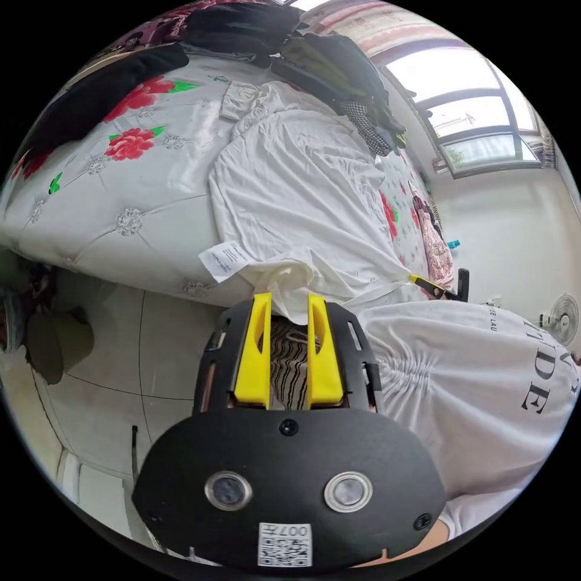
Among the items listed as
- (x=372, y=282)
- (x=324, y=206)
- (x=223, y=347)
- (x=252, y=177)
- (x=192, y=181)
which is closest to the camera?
(x=223, y=347)

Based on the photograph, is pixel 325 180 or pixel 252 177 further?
pixel 325 180

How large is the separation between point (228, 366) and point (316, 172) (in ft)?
1.230

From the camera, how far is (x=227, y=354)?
7.5 centimetres

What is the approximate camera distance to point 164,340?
719 mm

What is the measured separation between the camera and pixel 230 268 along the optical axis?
17.2 centimetres

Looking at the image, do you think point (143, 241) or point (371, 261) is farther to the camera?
point (371, 261)

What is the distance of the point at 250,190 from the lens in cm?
21.2

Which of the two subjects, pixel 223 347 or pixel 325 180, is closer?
pixel 223 347

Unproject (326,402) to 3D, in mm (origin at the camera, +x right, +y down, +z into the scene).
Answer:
(14, 43, 61)

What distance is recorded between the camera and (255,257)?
209 mm

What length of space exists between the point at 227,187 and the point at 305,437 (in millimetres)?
258

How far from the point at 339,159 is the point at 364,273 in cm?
31.0

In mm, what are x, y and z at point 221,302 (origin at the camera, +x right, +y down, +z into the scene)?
(-97, 7, 222)

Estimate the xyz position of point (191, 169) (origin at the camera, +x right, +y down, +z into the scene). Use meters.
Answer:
(-0.132, -0.165, 0.162)

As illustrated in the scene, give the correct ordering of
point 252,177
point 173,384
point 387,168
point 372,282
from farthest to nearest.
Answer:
point 173,384 → point 387,168 → point 372,282 → point 252,177

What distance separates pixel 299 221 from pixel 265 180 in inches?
3.37

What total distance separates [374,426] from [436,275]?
1160 millimetres

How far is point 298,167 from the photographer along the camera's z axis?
0.269 metres

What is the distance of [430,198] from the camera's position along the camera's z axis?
146.4 centimetres

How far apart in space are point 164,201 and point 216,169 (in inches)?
3.48

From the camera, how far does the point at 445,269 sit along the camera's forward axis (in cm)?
80.3

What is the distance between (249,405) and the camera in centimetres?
6.0
